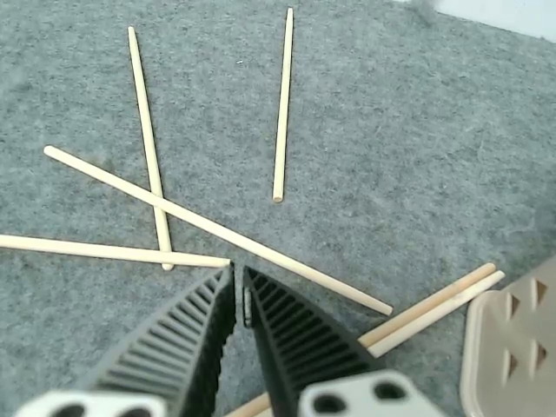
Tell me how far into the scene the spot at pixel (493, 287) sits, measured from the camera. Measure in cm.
20.5
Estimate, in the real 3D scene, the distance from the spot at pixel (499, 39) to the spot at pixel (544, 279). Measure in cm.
26.5
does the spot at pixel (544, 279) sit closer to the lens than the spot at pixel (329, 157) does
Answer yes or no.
Yes
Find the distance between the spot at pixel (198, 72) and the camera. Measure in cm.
26.6
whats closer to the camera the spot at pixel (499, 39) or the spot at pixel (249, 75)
spot at pixel (249, 75)
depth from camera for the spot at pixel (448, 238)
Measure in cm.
22.0
